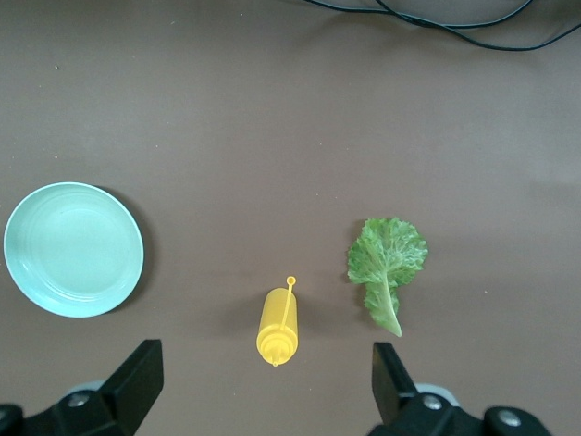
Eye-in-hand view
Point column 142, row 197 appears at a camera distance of 20.9 inches.
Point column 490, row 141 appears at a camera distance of 20.6 inches.
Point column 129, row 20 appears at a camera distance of 19.7 inches.
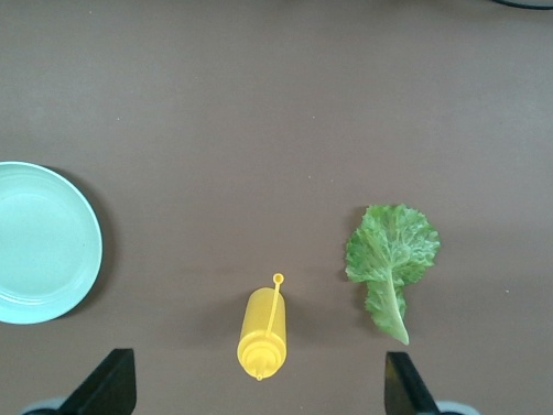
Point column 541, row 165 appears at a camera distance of 20.9 inches.
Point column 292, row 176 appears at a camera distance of 21.0 inches.
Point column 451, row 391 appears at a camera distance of 22.4 inches.
